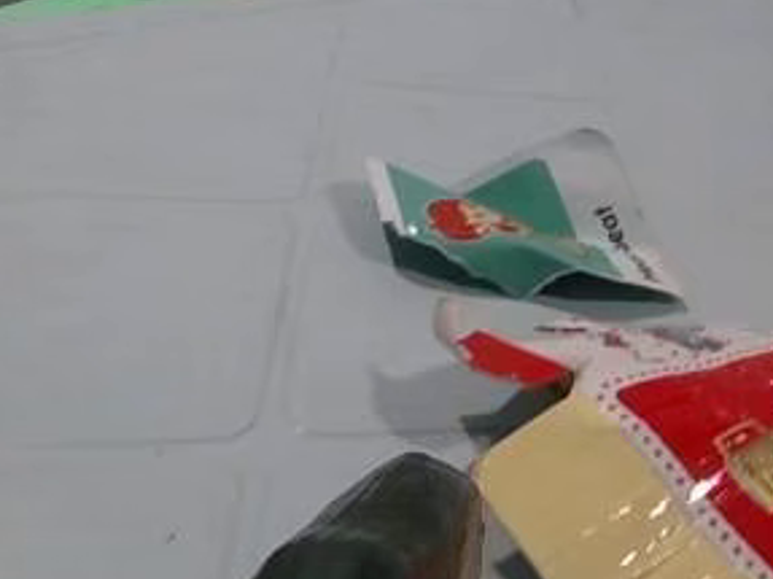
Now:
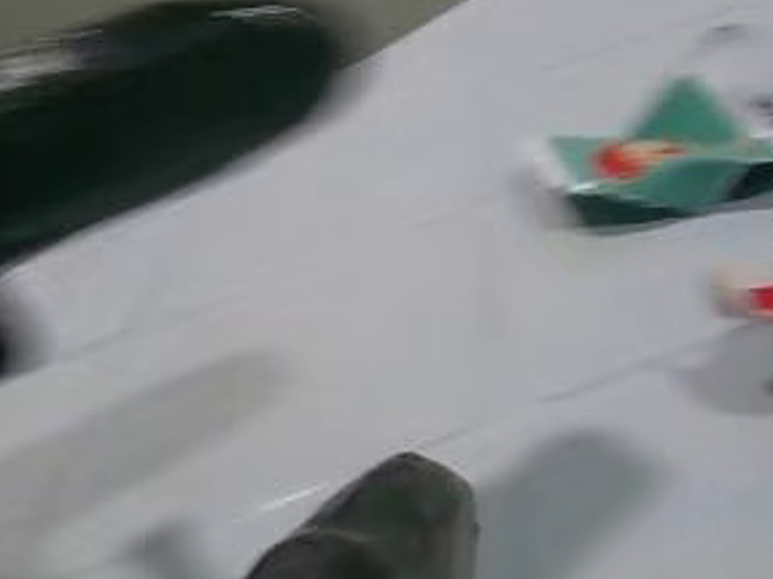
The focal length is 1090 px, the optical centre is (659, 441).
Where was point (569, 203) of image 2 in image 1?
[388, 237]
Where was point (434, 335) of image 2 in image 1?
[212, 322]
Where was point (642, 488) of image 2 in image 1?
hidden
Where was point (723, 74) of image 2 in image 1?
[568, 168]
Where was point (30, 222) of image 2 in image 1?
moved
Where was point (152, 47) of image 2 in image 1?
moved
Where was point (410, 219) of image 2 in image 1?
[218, 188]
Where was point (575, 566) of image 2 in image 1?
out of view
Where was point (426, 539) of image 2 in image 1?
on the gripper
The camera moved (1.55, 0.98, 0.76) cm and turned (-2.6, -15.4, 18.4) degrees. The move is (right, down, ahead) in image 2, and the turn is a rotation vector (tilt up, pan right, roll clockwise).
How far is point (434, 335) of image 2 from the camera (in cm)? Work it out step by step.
Match in image 1: (212, 322)
Lens distortion: small
Corrected for the turn = (212, 322) rotated by (2.6, 15.4, -18.4) degrees = (501, 375)
Shift in x = 501 − 434 = 67 px
Pixels from centre = 501 − 659 = -158 px
Depth = (focal length × move right − pixels from centre × move ahead) / shift = (1090 × 1.55 − (-158) × 0.76) / 67 = (1689.5 − (-120.08)) / 67 = 1809.58 / 67 = 27.0 cm
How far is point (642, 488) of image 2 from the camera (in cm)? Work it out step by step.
Match in image 1: hidden, so can't triangulate
Estimated depth ≈ 21.3 cm
